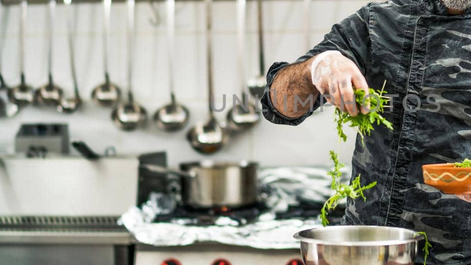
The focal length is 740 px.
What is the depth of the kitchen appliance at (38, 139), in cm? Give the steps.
Endpoints: (14, 140), (69, 139)
True span: about 25.7 cm
Span in pixels = sqrt((69 - 14)^2 + (140 - 139)^2) = 55 px
Depth = focal length * true span / span in pixels = 740 * 25.7 / 55 = 345.8 cm
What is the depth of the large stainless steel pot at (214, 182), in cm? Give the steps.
Endpoints: (180, 185), (258, 184)
True span: about 32.7 cm
Span in pixels = sqrt((258 - 180)^2 + (185 - 184)^2) = 78 px
Depth = focal length * true span / span in pixels = 740 * 32.7 / 78 = 310.2 cm
